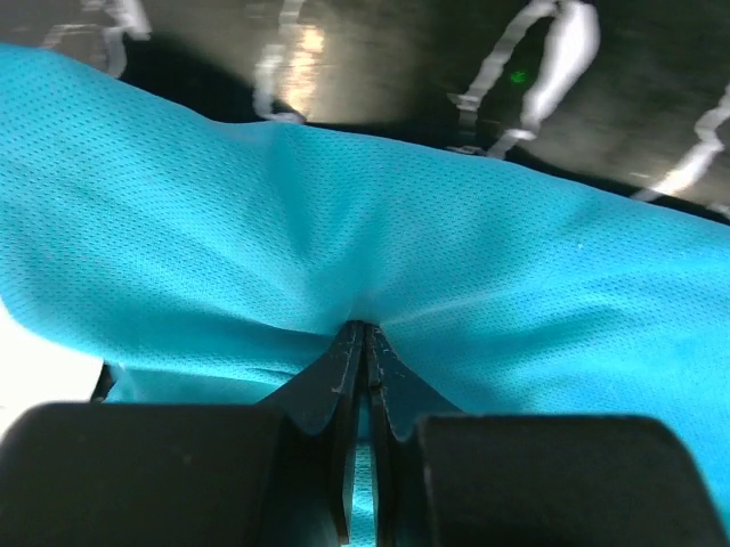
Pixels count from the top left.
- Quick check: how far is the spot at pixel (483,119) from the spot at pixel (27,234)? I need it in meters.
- Roughly 0.124 metres.
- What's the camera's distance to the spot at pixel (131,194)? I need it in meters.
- Roughly 0.113 metres.
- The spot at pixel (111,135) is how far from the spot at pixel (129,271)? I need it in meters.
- Roughly 0.038 metres.
